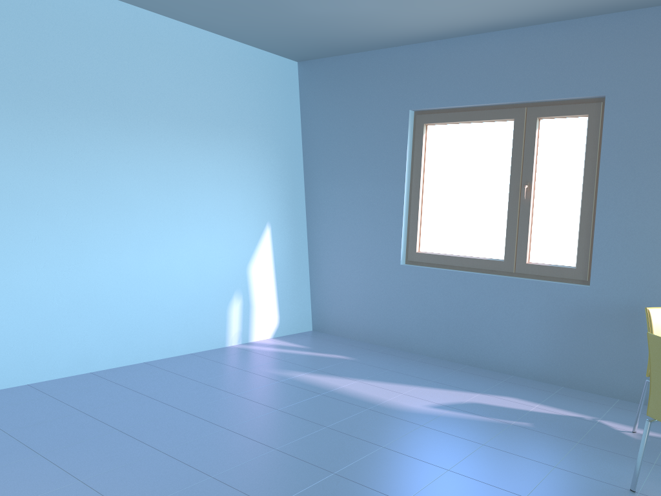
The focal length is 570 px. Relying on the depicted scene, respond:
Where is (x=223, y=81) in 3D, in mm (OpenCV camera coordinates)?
(-871, -1352, 4639)

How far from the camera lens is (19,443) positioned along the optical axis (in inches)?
104

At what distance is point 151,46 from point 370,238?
2.28 meters

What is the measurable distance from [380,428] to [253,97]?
3056mm

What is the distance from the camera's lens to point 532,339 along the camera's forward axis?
4.08 m

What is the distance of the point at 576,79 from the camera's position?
152 inches

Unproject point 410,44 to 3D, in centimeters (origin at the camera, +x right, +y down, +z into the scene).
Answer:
(65, -164, 463)

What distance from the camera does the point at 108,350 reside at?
384 centimetres

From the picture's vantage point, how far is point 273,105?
509cm

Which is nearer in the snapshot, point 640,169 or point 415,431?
point 415,431

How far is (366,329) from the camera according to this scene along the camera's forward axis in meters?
4.98

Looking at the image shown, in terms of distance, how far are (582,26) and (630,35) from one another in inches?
12.5

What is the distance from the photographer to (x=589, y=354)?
3850mm

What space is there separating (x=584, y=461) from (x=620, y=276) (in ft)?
4.72

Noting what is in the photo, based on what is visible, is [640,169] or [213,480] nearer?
[213,480]

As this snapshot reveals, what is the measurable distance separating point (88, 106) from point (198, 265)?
4.45 ft

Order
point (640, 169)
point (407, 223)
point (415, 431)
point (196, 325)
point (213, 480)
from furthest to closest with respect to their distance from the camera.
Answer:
1. point (407, 223)
2. point (196, 325)
3. point (640, 169)
4. point (415, 431)
5. point (213, 480)

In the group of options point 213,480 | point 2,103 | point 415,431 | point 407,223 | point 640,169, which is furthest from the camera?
point 407,223

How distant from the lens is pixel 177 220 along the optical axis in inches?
166

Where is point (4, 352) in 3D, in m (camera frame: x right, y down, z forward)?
(-1.91, 0.61, 3.35)

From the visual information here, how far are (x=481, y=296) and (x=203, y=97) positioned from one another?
8.63 ft

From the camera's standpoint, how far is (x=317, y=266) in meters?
5.29
